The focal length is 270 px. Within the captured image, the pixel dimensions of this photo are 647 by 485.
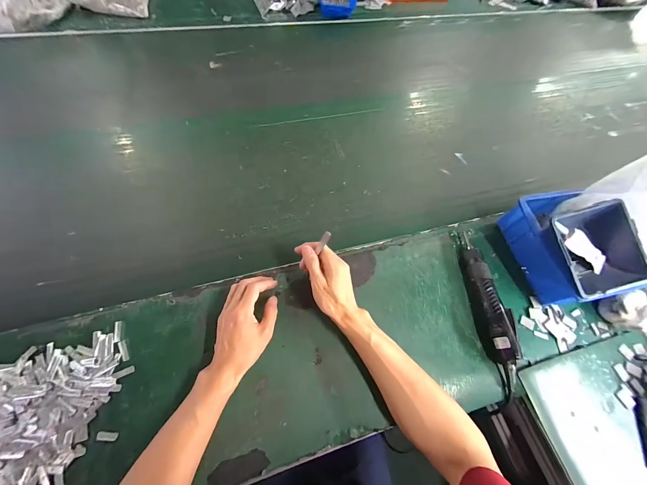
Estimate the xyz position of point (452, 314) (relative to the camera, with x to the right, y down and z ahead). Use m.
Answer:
(0.225, 0.126, 0.482)

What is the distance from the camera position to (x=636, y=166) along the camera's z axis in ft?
1.40

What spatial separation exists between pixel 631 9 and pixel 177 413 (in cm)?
185.2

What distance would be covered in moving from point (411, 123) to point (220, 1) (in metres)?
0.72

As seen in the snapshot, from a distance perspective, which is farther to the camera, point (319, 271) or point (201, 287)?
point (201, 287)

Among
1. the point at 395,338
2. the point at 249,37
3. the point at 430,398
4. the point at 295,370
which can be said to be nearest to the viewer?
the point at 430,398

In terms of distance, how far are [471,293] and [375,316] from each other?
18.1 centimetres

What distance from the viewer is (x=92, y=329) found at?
0.40 meters

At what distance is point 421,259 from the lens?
1.724ft

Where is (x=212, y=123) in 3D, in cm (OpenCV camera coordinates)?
(-27.8, -29.9, 69.1)

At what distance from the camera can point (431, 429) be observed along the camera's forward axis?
1.153 feet

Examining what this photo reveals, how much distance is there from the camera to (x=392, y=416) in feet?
1.26

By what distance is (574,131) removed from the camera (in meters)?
0.74

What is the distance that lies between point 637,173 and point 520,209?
0.15 m

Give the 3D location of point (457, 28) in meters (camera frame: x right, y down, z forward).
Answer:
(0.456, -0.729, 0.934)

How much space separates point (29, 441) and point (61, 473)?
5.4cm

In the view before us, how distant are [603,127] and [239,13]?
3.607ft

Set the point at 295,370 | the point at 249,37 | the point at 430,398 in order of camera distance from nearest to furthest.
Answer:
the point at 430,398, the point at 295,370, the point at 249,37

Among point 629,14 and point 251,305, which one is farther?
point 629,14

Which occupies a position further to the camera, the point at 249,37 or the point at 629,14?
the point at 629,14

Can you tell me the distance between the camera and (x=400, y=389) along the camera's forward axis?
37.4 cm

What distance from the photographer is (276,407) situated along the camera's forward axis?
391mm

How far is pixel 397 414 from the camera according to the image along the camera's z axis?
37.8 cm
